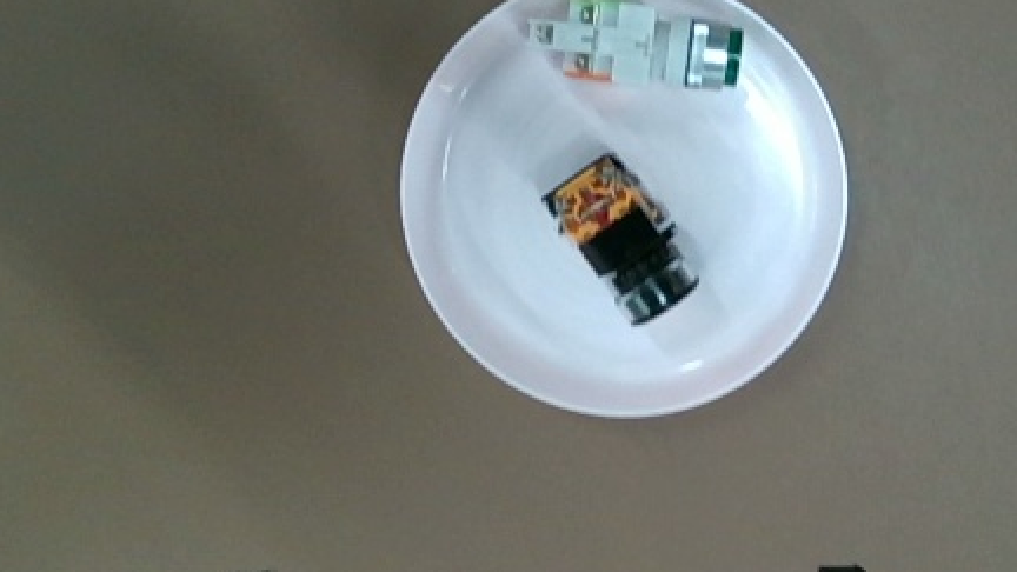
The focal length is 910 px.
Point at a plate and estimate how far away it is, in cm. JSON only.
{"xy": [747, 168], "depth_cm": 38.0}
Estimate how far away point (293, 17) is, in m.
0.393
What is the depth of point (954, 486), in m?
0.399
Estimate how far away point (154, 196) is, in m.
0.414
